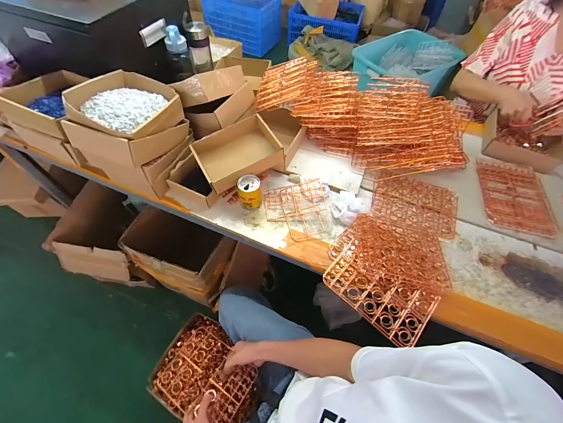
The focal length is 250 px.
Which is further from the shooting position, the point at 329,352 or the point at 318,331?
the point at 318,331

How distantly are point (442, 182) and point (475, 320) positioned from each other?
408 mm

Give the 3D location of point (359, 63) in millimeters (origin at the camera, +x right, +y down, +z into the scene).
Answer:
(517, -979, 1663)

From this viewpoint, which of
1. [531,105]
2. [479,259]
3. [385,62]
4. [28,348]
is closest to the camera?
[479,259]

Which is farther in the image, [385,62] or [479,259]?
[385,62]

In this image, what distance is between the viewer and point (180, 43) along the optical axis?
2.465 feet

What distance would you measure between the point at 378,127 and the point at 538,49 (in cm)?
63.4

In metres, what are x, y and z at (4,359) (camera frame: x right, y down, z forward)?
(-1.130, 0.604, 1.028)

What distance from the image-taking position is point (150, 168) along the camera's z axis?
64.1cm

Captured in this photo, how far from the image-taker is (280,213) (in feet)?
2.312

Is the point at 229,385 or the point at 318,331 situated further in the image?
the point at 318,331

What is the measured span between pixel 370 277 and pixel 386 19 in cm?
230.9

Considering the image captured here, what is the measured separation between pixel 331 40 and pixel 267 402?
7.312 ft

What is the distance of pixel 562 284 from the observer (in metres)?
0.608

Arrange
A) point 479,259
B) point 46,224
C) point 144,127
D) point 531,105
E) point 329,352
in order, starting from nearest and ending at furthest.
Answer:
point 329,352 < point 144,127 < point 479,259 < point 531,105 < point 46,224

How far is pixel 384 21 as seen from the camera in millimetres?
2020

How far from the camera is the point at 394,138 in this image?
707 mm

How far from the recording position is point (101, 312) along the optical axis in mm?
1094

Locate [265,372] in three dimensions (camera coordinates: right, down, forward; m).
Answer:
(-0.040, 0.393, 0.617)

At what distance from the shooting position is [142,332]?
116.5cm

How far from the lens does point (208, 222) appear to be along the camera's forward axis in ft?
2.296

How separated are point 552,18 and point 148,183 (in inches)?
51.58

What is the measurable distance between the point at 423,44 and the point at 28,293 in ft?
8.356
